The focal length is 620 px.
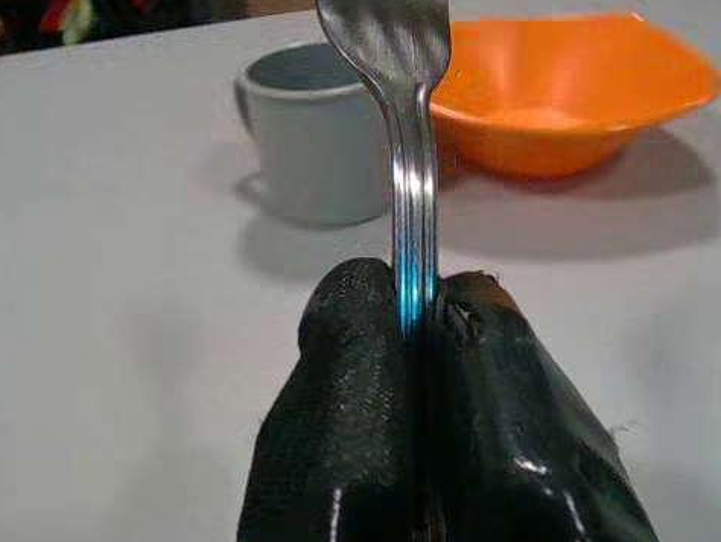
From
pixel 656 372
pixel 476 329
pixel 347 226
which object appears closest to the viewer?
pixel 476 329

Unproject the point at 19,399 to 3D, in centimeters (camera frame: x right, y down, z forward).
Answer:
(-14.3, 5.4, 26.0)

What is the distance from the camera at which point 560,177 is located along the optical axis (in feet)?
1.163

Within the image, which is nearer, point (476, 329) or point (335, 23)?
point (476, 329)

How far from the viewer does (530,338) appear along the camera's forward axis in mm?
72

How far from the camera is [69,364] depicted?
274 mm

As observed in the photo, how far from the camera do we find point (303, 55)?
13.35 inches

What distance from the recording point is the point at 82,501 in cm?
22.2

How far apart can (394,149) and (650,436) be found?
0.579 feet

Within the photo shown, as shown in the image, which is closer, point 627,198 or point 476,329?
point 476,329

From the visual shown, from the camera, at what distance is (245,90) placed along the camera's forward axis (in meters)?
0.296

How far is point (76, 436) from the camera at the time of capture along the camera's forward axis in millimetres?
244

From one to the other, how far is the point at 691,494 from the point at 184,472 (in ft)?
0.576

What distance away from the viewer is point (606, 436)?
65mm

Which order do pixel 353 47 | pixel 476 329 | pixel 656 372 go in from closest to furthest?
pixel 476 329 → pixel 353 47 → pixel 656 372

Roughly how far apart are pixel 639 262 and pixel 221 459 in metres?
0.213

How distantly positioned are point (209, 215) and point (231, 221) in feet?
0.053

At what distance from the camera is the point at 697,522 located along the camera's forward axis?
20.2cm

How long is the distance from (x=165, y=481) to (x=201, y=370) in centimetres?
5.2

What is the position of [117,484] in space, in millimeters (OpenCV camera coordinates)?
(-88, 77, 227)

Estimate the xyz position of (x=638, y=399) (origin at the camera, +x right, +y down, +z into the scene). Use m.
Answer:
(0.107, 0.049, 0.240)

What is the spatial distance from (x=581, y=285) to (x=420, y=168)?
8.34 inches

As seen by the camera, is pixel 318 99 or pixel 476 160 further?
pixel 476 160
